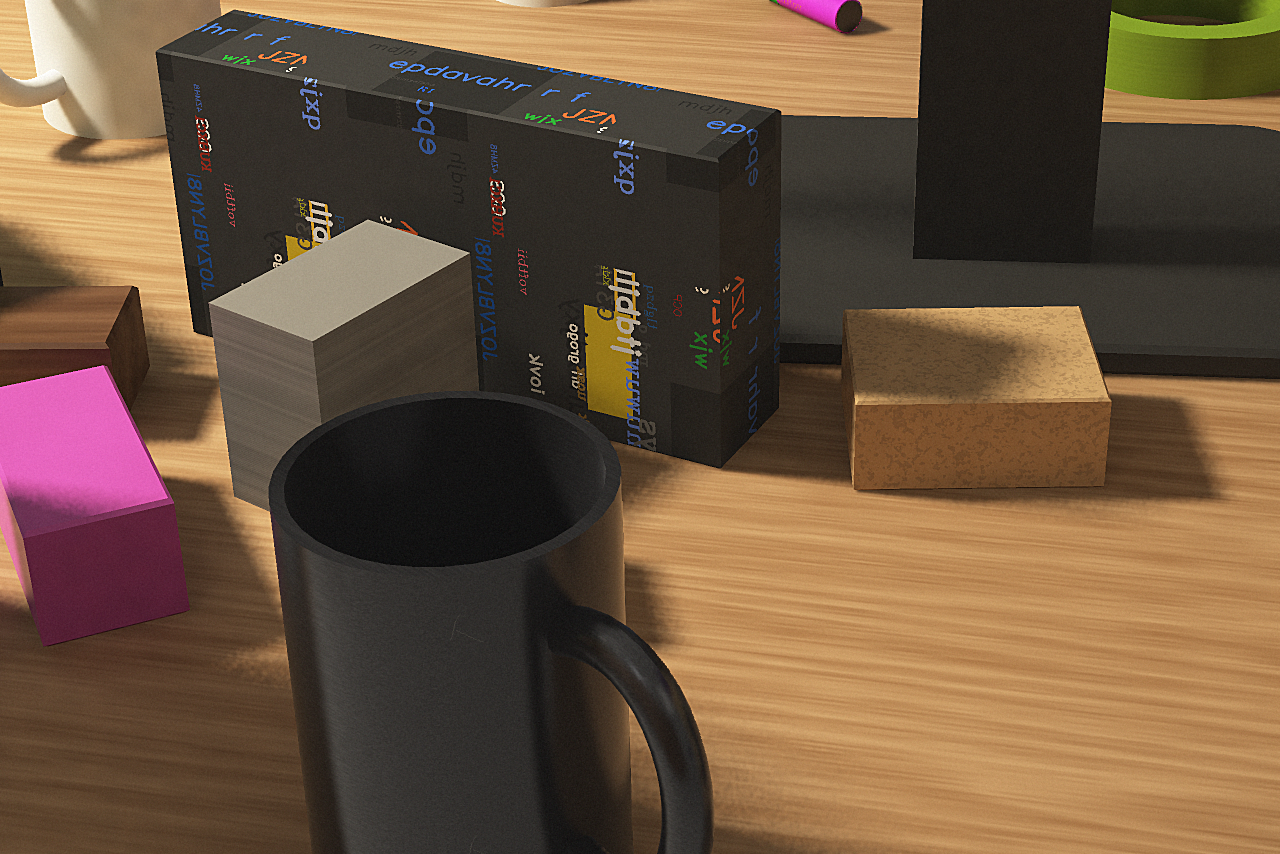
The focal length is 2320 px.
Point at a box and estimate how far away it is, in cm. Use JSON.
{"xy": [973, 399], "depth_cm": 61.6}
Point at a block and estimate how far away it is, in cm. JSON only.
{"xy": [85, 509], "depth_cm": 56.7}
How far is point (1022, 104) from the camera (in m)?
0.70
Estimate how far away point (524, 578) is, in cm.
42.6
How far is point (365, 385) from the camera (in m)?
0.61
